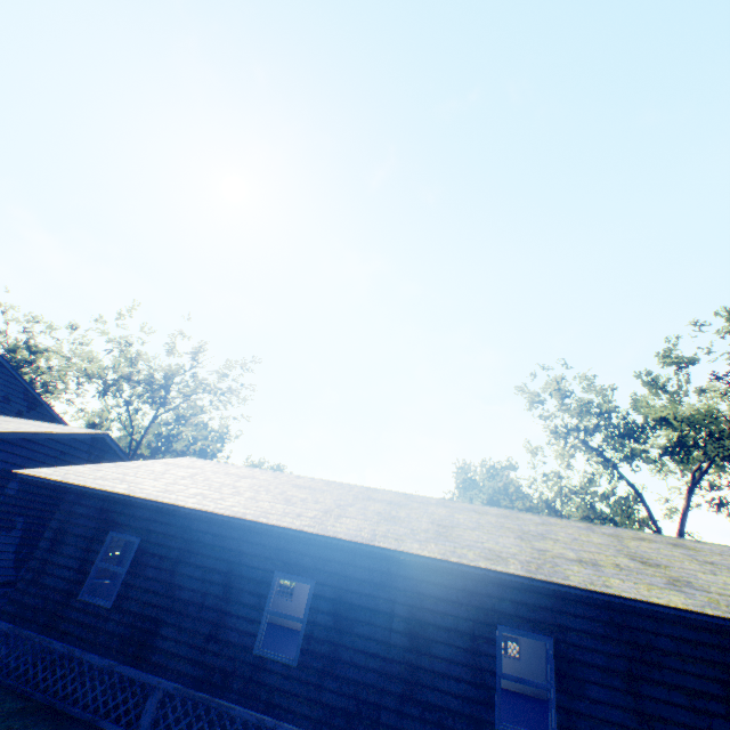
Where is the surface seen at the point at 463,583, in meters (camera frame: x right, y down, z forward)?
(2.13, 4.72, 7.88)

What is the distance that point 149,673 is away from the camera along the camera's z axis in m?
8.13

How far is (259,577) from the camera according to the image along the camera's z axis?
870 cm

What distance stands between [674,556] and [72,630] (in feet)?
49.6

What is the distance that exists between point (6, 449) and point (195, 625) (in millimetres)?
9316

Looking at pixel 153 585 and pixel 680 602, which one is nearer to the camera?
pixel 680 602

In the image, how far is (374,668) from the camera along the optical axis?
743 centimetres

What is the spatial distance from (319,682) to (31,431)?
12.1m

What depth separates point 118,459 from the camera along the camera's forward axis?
52.8 ft

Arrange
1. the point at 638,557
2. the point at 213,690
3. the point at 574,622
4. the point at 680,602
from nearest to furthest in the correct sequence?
the point at 680,602, the point at 574,622, the point at 213,690, the point at 638,557

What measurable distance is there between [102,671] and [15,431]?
305 inches

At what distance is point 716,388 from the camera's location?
22.6 metres

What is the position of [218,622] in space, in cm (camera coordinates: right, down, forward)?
(-337, 591, 839)

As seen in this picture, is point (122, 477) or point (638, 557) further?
point (122, 477)

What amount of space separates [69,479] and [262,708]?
24.2 feet

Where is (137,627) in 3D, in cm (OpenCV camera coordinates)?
(-540, 624, 866)

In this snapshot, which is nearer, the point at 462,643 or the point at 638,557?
the point at 462,643

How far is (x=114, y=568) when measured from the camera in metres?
9.51

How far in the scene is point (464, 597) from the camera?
775 cm

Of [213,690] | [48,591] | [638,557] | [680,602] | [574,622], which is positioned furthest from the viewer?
[48,591]

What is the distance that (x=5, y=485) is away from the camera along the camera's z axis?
39.8 ft

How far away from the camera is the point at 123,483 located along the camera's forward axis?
10062 mm

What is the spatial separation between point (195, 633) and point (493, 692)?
21.2ft
